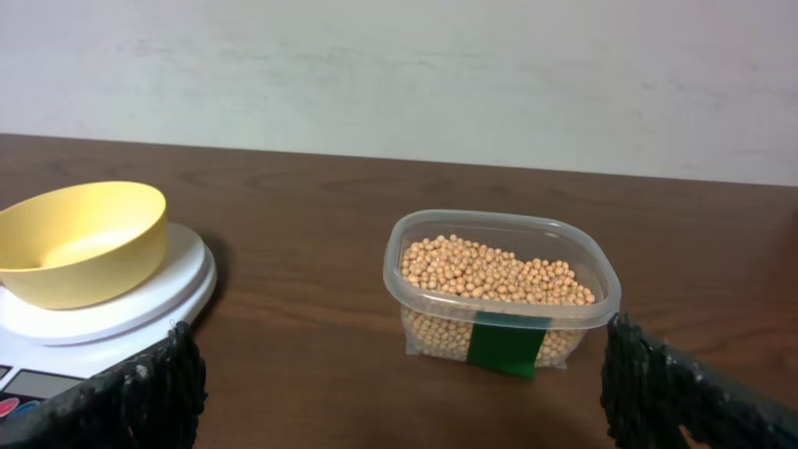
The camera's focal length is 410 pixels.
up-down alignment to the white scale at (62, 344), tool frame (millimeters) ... down: 113
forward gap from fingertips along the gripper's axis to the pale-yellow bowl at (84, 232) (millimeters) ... 223
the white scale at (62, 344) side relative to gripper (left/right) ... left
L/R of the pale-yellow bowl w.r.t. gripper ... left
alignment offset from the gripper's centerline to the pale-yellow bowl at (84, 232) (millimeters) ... left: 257 / down: 73
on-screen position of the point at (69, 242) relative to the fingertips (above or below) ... above
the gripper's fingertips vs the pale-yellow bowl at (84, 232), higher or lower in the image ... lower
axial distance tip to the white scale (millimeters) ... 135
